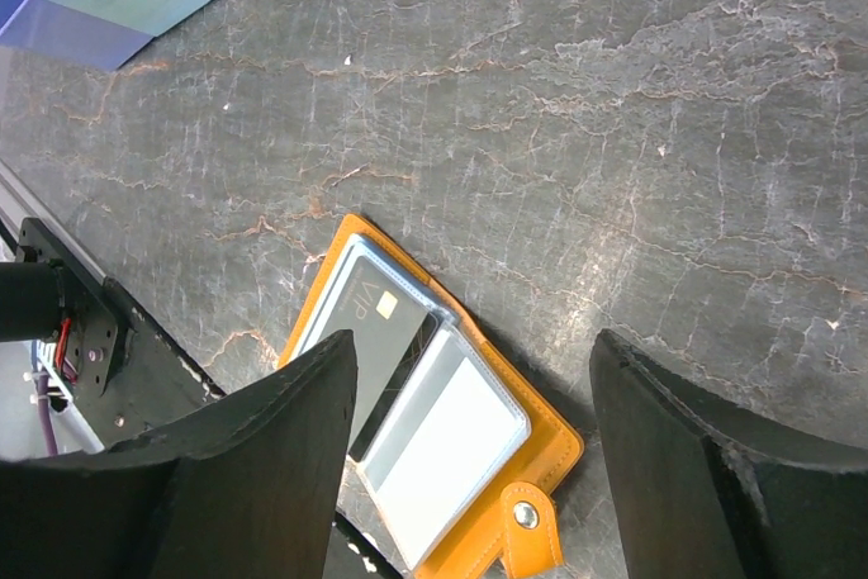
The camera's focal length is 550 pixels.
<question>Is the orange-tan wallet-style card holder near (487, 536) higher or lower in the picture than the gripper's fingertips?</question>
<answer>lower</answer>
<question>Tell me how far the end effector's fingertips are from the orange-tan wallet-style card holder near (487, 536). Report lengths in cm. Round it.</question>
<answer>approx. 10 centimetres</answer>
